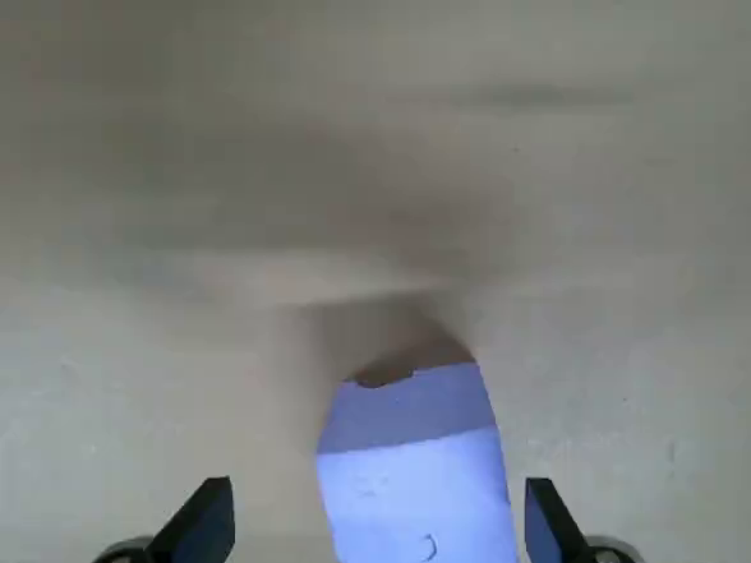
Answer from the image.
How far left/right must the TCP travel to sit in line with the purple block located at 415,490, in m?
Something like 0.010 metres to the right.

